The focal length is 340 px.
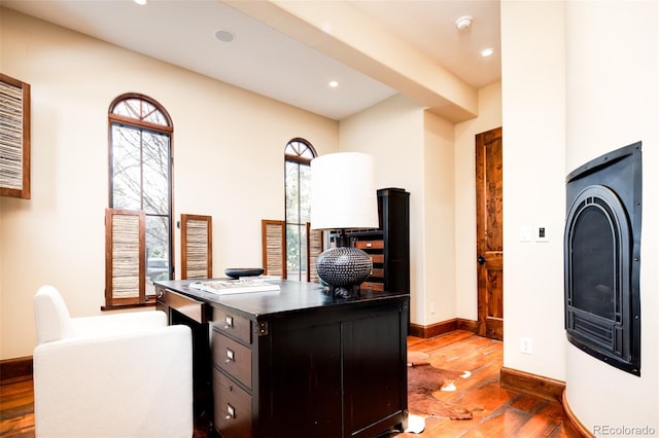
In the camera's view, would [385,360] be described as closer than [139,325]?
Yes

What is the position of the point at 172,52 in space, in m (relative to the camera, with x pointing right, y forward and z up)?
(-1.51, 3.27, 1.60)

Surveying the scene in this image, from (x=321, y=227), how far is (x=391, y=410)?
3.32 ft

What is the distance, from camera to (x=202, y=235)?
3.52 metres

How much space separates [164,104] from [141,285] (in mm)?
1797

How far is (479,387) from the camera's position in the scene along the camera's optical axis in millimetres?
2461

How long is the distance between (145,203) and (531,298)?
11.1 feet

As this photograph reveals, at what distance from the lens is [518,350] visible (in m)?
2.37

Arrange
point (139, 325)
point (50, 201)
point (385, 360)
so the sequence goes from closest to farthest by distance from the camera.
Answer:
point (385, 360) → point (139, 325) → point (50, 201)

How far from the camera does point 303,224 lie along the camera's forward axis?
15.1 ft

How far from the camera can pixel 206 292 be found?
192 cm

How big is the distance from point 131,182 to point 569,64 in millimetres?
3558

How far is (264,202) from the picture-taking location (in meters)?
4.13

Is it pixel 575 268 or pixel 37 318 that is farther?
pixel 575 268

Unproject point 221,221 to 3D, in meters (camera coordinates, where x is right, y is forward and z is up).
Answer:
(-1.18, 3.75, -0.03)

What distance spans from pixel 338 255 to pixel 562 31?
2104 mm

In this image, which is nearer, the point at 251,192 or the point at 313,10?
the point at 313,10

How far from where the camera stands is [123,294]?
302 cm

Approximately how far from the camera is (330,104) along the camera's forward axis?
4508 mm

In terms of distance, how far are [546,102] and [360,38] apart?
142 centimetres

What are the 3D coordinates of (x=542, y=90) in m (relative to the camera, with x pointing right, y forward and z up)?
(1.43, 2.29, 0.86)

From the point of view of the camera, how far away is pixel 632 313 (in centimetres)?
130

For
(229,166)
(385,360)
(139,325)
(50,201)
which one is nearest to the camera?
(385,360)
